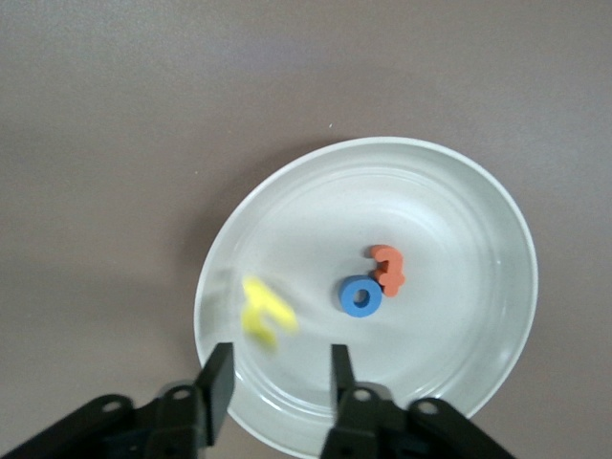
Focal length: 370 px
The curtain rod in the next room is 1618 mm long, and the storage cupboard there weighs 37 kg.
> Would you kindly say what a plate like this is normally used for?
Serving or holding food.
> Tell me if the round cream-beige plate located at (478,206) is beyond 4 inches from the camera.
yes
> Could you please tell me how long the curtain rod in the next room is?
The curtain rod in the next room is 1618 mm long.
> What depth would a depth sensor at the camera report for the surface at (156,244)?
around 8.1 inches
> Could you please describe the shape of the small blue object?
A ring with a hole in it.
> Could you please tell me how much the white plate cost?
Sorry, the photo can't show that.
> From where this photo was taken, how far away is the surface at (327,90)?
around 7.8 inches
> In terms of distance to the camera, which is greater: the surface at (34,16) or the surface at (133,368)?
the surface at (133,368)
